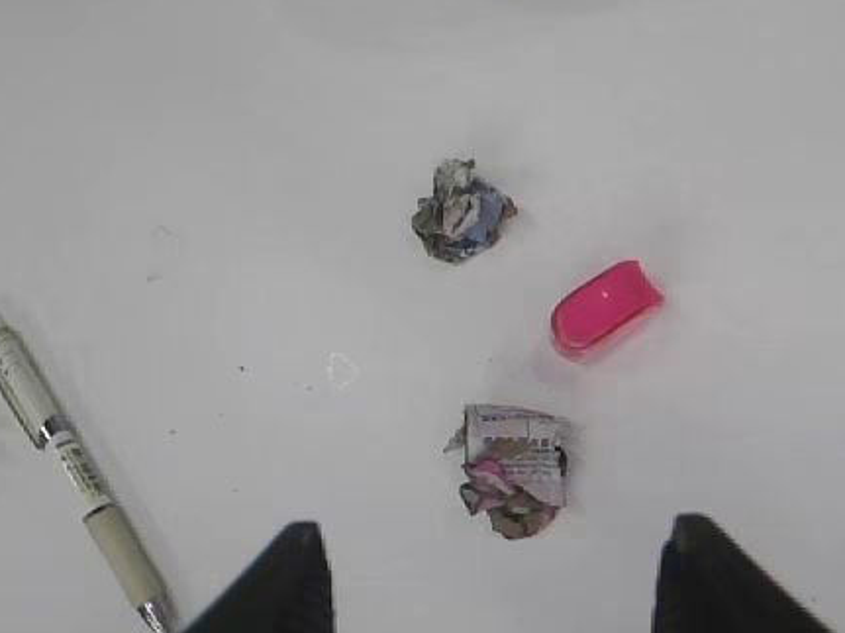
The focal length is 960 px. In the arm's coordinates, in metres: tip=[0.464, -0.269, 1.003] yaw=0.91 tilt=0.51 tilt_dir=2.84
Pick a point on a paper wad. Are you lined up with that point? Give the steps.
Paper wad: pixel (512, 467)
Where the gripper would land: (595, 444)
Error right in the image ≈ -0.026 m
Error up in the image ≈ -0.006 m
Image right, in the arm's axes = (cos(yaw), sin(yaw)) = (cos(0.91), sin(0.91)) = (0.614, 0.790)
Image up, in the arm's axes = (-sin(yaw), cos(yaw)) = (-0.790, 0.614)
Move = error right × image right + error up × image up = -0.026 × (0.614, 0.790) + (-0.006) × (-0.790, 0.614) = (-0.011, -0.024) m
Target = tip + move = (0.464, -0.269) + (-0.011, -0.024) = (0.453, -0.293) m
Length of the move = √((-0.011)² + (-0.024)²) = 0.026 m
Lined up (within 0.02 m)? 0.026 ≥ 0.02, so no
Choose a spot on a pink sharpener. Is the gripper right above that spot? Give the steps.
Pink sharpener: pixel (604, 304)
Where the gripper would land: (595, 444)
Error right in the image ≈ 0.005 m
Error up in the image ≈ 0.047 m
Image right, in the arm's axes = (cos(yaw), sin(yaw)) = (cos(0.91), sin(0.91)) = (0.614, 0.790)
Image up, in the arm's axes = (-sin(yaw), cos(yaw)) = (-0.790, 0.614)
Move = error right × image right + error up × image up = 0.005 × (0.614, 0.790) + 0.047 × (-0.790, 0.614) = (-0.034, 0.033) m
Target = tip + move = (0.464, -0.269) + (-0.034, 0.033) = (0.430, -0.236) m
Length of the move = √((-0.034)² + 0.033²) = 0.047 m
Lined up (within 0.02 m)? 0.047 ≥ 0.02, so no
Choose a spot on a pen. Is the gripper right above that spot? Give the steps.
Pen: pixel (71, 471)
Where the gripper would land: (595, 444)
Error right in the image ≈ -0.195 m
Error up in the image ≈ -0.010 m
Image right, in the arm's axes = (cos(yaw), sin(yaw)) = (cos(0.91), sin(0.91)) = (0.614, 0.790)
Image up, in the arm's axes = (-sin(yaw), cos(yaw)) = (-0.790, 0.614)
Move = error right × image right + error up × image up = -0.195 × (0.614, 0.790) + (-0.010) × (-0.790, 0.614) = (-0.112, -0.160) m
Target = tip + move = (0.464, -0.269) + (-0.112, -0.160) = (0.352, -0.429) m
Length of the move = √((-0.112)² + (-0.160)²) = 0.195 m
Lined up (within 0.02 m)? 0.195 ≥ 0.02, so no
